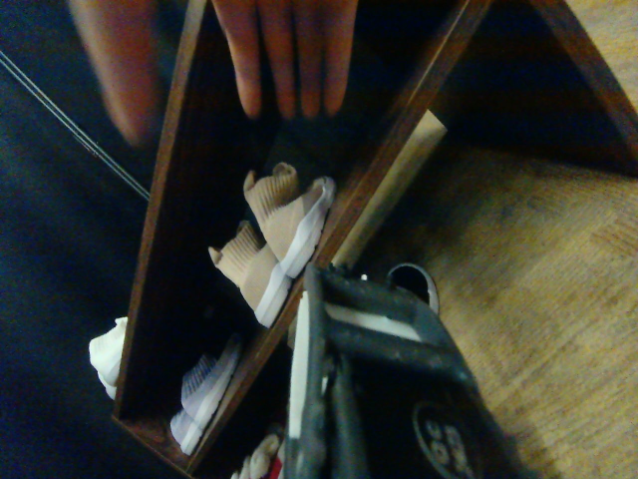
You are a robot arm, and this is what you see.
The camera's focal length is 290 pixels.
**Question:** Depth estimate for pixel x=436, y=294, please.
**Answer:** 0.257 m

**Question:** Which is closer to the camera if you compare pixel x=583, y=116 and pixel x=441, y=292?
**Answer:** Pixel x=583, y=116

**Question:** the depth at pixel x=379, y=253?
**Answer:** 0.393 m

**Question:** How far away does pixel x=283, y=243 sit from the point where this was shot?
**Answer:** 0.200 m

**Question:** If you stretched a string from pixel x=436, y=294 straight to pixel x=292, y=299, how long would it be?
**Answer:** 0.137 m

**Question:** What is the direct line distance between pixel x=441, y=292 and pixel x=568, y=133?
**Answer:** 0.149 m

**Question:** What's the z-distance of pixel x=568, y=133 from the camera?
**Answer:** 0.181 m

**Question:** How far away does pixel x=292, y=299 sit from the point where this was shot?
**Answer:** 0.205 m

